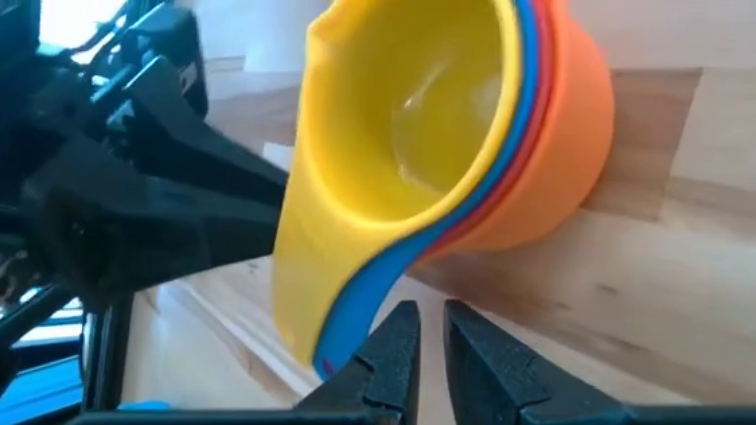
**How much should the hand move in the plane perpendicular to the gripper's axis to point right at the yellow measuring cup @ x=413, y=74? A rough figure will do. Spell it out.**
Left: zero centimetres, up: six centimetres.

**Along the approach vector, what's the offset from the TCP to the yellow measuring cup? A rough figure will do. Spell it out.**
Five centimetres.

